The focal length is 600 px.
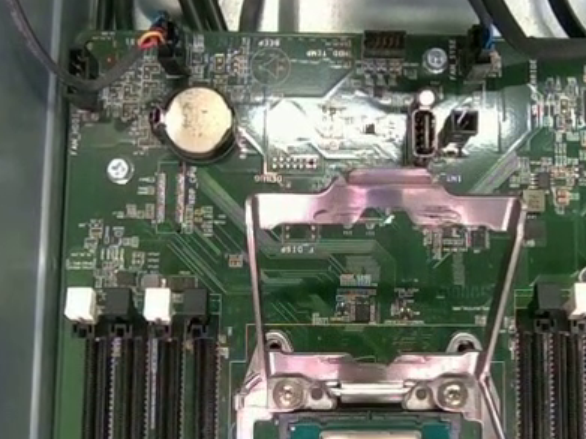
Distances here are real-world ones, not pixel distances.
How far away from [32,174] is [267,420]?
9.5cm

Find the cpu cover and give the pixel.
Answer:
(382, 206)

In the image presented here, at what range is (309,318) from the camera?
173 mm

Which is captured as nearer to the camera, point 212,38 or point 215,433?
point 215,433

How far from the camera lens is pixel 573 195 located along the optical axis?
175mm

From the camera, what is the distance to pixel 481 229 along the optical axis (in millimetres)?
174

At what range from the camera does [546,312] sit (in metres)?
0.16

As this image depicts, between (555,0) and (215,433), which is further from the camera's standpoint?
(555,0)

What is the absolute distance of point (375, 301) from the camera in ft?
0.57

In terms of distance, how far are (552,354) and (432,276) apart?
1.62 inches

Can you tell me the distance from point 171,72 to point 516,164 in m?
0.11

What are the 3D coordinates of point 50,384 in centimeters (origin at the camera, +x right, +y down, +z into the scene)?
(-6.9, 4.7, 17.0)

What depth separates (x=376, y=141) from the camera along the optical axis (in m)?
0.18

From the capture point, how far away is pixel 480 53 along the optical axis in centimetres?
16.8

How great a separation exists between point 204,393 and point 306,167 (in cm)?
7.2

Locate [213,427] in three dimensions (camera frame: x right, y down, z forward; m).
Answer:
(-0.022, 0.059, 0.167)

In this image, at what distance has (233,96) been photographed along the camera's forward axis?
7.30 inches
